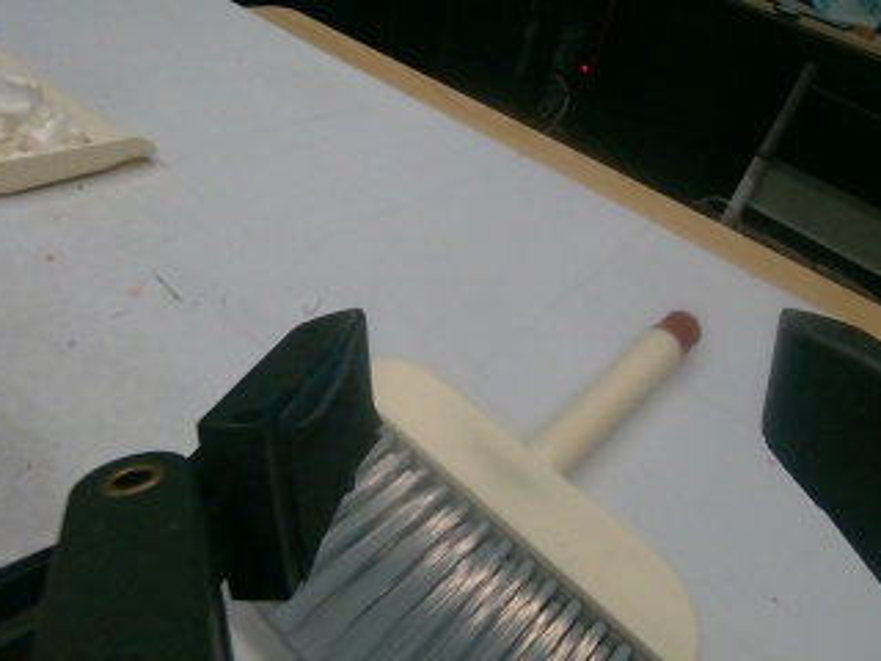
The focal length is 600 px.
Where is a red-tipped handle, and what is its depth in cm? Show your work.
Position in the image: (615, 384)
Endpoints: (604, 375), (635, 406)
Size in pixels = √((635 - 604)² + (406 - 375)²) = 44 px
Real size ≈ 2.0 cm
Depth = focal length · real size / size in pixels = 600 · 2.0 / 44 = 27.3 cm
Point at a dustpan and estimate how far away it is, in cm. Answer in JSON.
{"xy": [23, 125], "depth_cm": 30.6}
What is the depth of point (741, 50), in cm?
151.0
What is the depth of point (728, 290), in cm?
39.7
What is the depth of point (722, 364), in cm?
33.5
